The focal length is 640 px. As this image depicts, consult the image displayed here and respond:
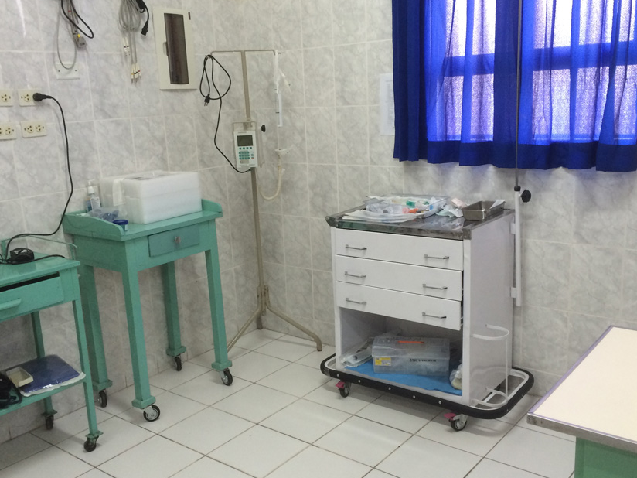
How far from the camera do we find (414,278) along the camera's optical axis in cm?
286

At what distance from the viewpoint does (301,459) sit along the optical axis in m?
2.69

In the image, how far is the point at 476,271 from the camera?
272cm

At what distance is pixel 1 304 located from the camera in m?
2.39

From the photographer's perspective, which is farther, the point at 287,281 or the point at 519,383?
the point at 287,281

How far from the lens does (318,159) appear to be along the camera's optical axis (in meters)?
3.71

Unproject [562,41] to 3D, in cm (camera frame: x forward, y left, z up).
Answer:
(274, -103, 83)

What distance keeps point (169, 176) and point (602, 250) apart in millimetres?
2020

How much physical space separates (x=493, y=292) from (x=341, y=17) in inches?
65.1

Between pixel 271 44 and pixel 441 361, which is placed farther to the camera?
pixel 271 44

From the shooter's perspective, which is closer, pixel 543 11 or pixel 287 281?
pixel 543 11

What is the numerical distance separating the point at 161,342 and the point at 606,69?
8.53 ft

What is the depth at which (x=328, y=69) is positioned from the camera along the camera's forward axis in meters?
3.55

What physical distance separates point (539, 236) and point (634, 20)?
98 centimetres

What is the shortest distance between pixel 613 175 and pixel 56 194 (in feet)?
8.22

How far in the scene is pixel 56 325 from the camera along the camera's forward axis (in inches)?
121

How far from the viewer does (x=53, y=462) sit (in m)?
2.74

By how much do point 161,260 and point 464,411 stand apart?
1.52 m

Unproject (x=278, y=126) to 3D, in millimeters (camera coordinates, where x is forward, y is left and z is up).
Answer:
(3808, 236, 664)

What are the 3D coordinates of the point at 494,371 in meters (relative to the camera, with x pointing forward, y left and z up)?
(3.00, -0.82, -0.62)

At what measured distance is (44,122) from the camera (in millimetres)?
2939
